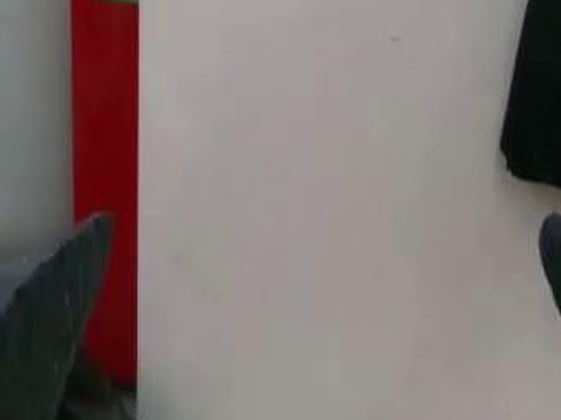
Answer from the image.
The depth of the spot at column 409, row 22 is 53 cm.
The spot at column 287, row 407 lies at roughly 64 cm from the camera.
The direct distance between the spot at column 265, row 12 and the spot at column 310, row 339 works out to 28 cm.
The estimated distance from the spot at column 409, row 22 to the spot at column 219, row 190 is 24 cm.
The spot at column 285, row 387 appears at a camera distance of 64 cm.
